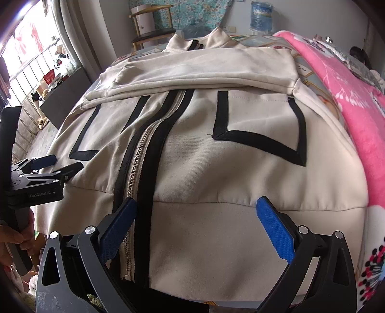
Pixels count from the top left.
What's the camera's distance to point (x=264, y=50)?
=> 0.250 meters
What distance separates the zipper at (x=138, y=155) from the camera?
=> 0.126 meters
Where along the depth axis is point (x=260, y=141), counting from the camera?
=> 0.130 meters
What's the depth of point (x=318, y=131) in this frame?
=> 0.141 meters
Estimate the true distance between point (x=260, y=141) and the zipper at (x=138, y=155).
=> 0.113 meters
